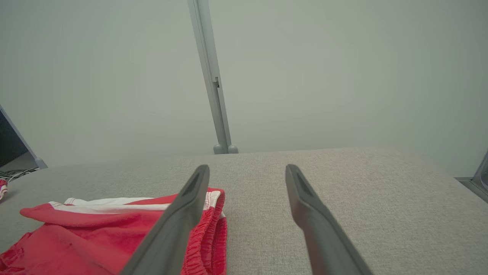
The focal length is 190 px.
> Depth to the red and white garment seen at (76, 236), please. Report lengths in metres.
0.227m
